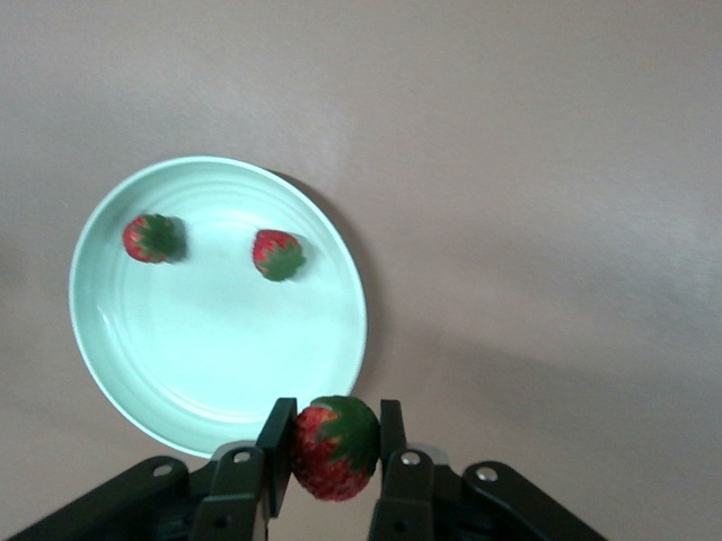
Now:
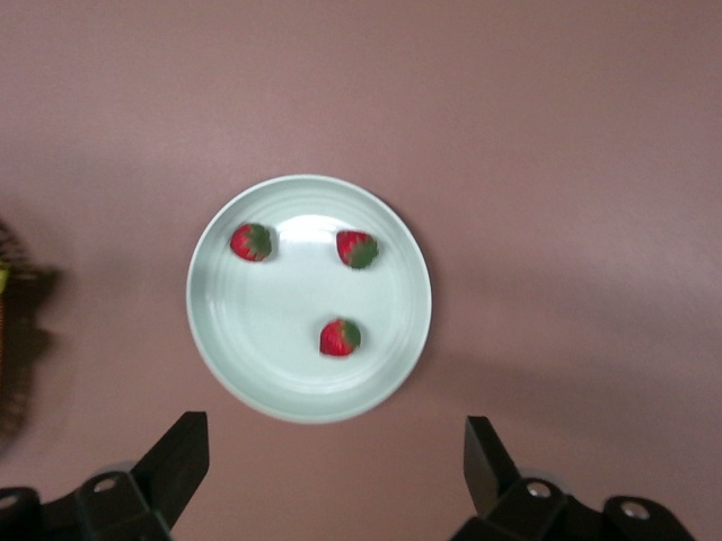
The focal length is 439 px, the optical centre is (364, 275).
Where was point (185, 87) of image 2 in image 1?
[72, 32]
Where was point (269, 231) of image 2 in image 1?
[173, 224]
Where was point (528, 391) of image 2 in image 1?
[485, 439]
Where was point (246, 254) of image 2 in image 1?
[137, 254]
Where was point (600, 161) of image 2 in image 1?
[598, 159]
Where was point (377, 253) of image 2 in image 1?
[303, 260]
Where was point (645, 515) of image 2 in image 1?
on the gripper
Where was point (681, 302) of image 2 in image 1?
[685, 346]
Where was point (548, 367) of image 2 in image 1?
[512, 413]
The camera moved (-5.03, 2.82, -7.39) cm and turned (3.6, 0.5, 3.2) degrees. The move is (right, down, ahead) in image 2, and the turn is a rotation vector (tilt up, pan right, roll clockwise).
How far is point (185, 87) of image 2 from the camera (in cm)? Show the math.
In image 1: (72, 32)
Lens distortion: small
With the camera's turn undone = (72, 32) rotated by (-3.6, -0.5, -3.2) degrees = (63, 82)
Disparity in x = 63 - 185 = -122 px
Pixels from centre = 63 - 364 = -301 px
Depth = (focal length · move right - pixels from centre · move ahead) / disparity = (439 · (-5.03) - (-301) · (-7.39)) / (-122) = (-2208.17 - 2224.39) / (-122) = -4432.56 / (-122) = 36.3 cm
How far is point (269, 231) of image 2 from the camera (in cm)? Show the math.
In image 1: (173, 224)
Lens distortion: small
With the camera's turn undone = (173, 224) rotated by (-3.6, -0.5, -3.2) degrees = (168, 262)
Disparity in x = 168 - 269 = -101 px
Pixels from centre = 168 - 364 = -196 px
Depth = (focal length · move right - pixels from centre · move ahead) / disparity = (439 · (-5.03) - (-196) · (-7.39)) / (-101) = (-2208.17 - 1448.44) / (-101) = -3656.61 / (-101) = 36.2 cm
